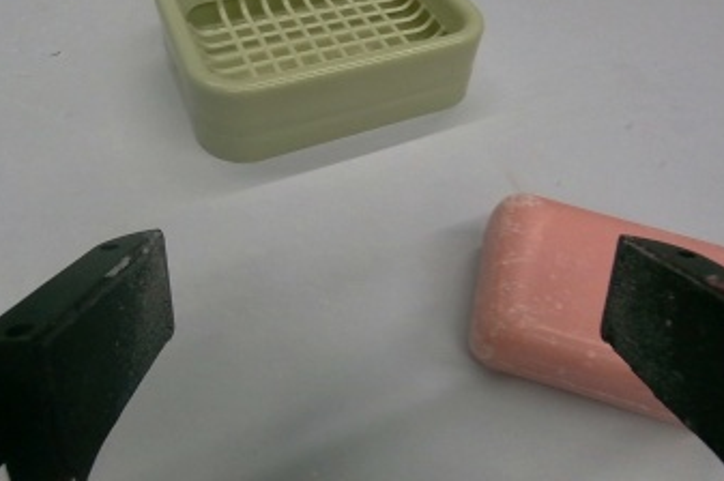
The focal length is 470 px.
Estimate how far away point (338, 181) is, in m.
0.178
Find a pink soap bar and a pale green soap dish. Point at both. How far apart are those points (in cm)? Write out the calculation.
Pink soap bar: at (548, 245), depth ≈ 13.4 cm
Pale green soap dish: at (267, 24), depth ≈ 20.4 cm
Gap across the image ≈ 13.2 cm
Depth gap = 20.4 - 13.4 = 7.0 cm
Total distance = sqrt(gap across the image^2 + depth gap^2) = sqrt(13.2^2 + 7.0^2) = 14.9 cm
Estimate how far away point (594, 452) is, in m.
0.131
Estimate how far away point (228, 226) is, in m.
0.164
